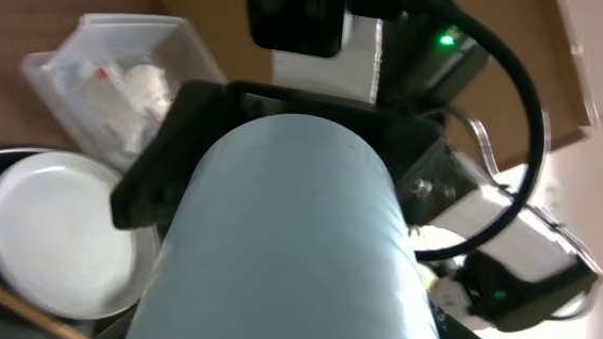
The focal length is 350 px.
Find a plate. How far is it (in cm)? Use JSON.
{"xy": [75, 263], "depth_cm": 35.7}
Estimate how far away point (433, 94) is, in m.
0.22
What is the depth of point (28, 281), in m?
0.31
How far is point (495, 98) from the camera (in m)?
0.86
